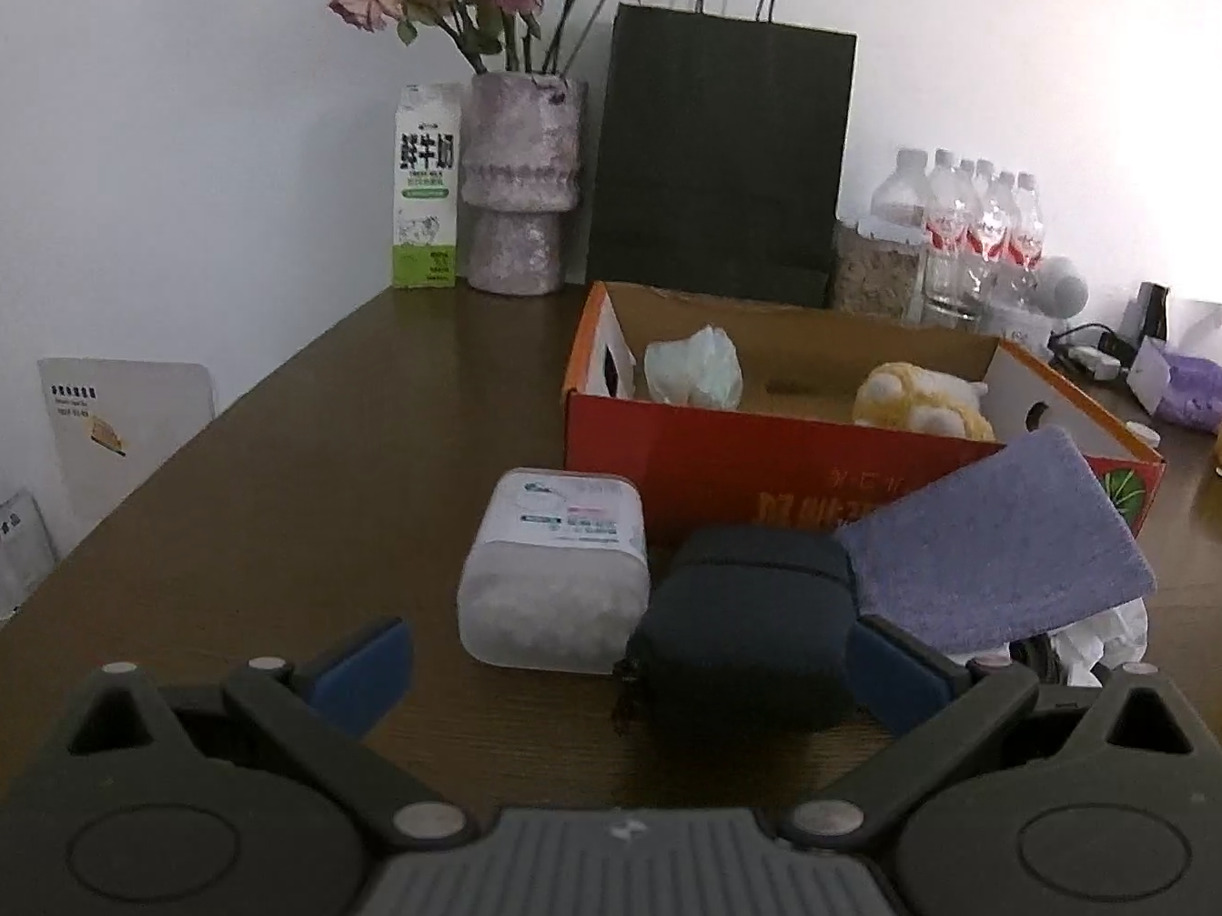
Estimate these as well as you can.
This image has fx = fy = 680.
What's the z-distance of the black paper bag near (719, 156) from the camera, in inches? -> about 25.7 inches
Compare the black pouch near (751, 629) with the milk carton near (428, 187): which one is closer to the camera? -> the black pouch
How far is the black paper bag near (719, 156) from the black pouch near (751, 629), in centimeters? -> about 58.5 centimeters
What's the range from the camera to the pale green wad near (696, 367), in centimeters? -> about 41.7 centimeters
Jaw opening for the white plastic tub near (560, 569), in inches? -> about 2.6 inches
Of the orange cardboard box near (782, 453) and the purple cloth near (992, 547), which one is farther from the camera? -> the orange cardboard box
